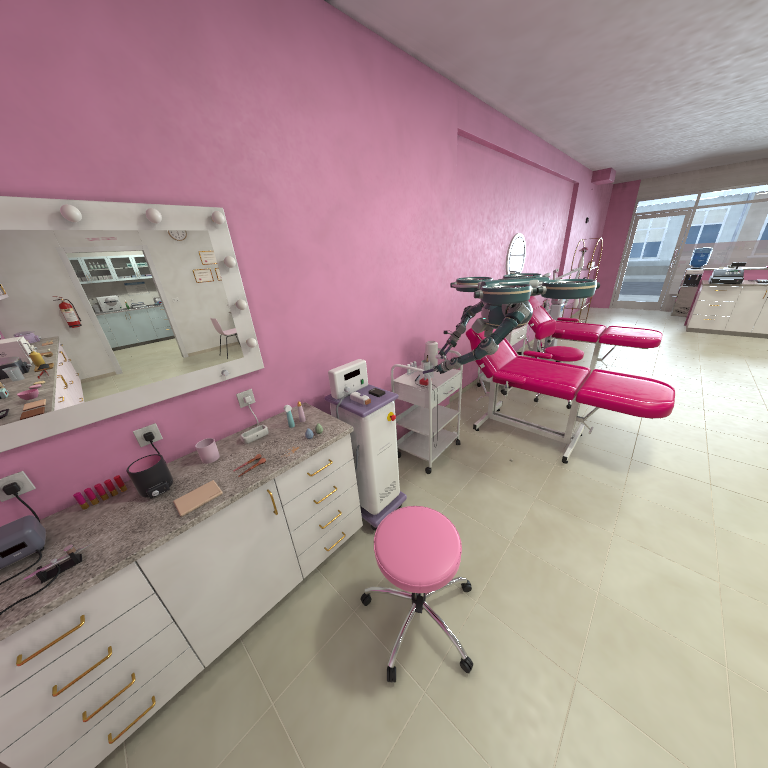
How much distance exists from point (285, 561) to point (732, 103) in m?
5.62

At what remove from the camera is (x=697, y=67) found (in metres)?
2.18

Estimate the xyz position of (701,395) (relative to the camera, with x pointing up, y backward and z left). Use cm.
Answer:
(-13.0, -323.3, -359.3)

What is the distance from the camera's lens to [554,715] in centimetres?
112.3

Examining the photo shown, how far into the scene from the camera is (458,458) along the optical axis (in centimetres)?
254.0

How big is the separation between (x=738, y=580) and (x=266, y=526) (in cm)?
245.2

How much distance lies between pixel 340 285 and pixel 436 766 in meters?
2.22

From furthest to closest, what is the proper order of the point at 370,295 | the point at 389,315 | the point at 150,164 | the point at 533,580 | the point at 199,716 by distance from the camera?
the point at 389,315, the point at 370,295, the point at 533,580, the point at 199,716, the point at 150,164

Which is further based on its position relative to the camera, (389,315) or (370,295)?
(389,315)

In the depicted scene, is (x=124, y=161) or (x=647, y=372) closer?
(x=124, y=161)

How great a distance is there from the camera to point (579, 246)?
5833 mm

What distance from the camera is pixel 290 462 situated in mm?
1303

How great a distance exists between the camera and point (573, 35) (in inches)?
68.63

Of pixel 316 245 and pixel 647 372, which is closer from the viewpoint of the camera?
pixel 316 245

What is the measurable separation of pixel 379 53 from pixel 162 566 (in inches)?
108.36

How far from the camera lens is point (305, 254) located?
1.62 meters

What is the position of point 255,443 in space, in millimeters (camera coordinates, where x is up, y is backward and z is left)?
(-304, -1461, 657)

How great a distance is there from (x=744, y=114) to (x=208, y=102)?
17.786 ft

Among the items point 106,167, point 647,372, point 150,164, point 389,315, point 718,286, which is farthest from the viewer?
point 718,286

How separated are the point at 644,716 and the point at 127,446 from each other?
235.4 cm

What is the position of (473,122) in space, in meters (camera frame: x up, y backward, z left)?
(2.216, -2.421, -0.759)

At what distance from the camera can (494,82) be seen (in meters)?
2.18

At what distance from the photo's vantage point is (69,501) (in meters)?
1.15
